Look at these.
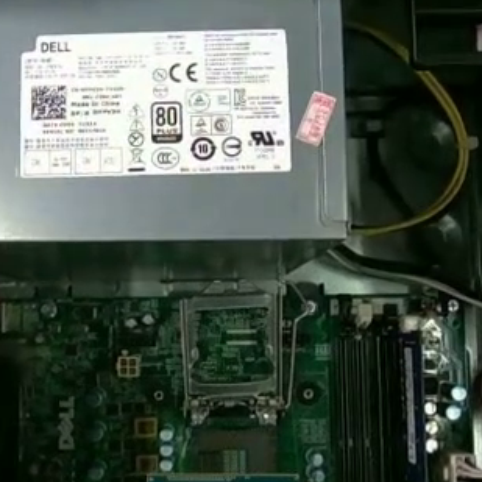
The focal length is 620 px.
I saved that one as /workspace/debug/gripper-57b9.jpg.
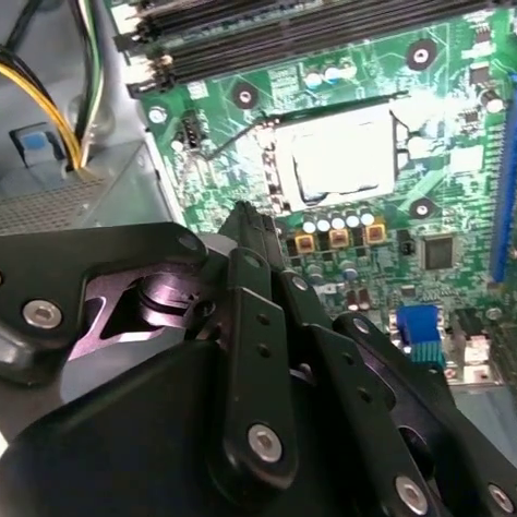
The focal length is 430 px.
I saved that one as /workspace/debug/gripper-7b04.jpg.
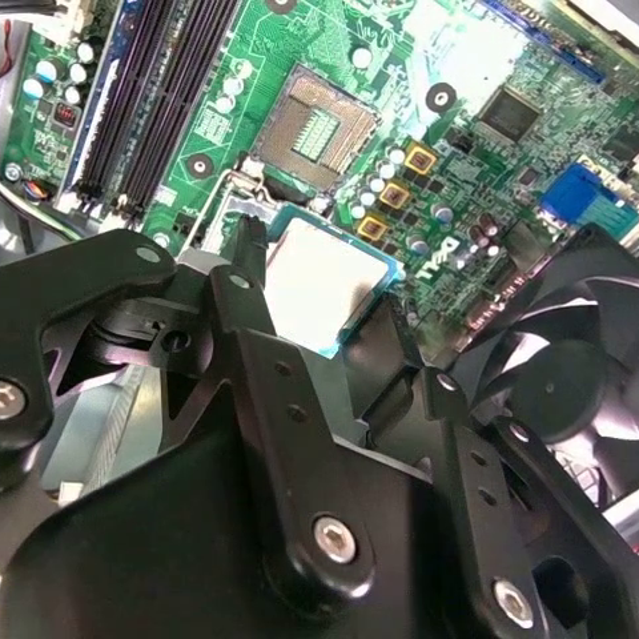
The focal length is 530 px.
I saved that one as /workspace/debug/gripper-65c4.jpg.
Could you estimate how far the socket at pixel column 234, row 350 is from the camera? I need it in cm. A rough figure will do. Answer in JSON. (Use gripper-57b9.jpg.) {"value_cm": 31}
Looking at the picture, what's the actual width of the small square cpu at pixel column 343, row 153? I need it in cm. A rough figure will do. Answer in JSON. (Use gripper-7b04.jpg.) {"value_cm": 6}
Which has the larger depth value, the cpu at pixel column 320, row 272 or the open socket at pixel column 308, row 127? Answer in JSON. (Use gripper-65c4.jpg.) {"value": "open socket"}
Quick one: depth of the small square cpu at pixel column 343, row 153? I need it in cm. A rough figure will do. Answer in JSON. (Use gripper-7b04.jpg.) {"value_cm": 20}
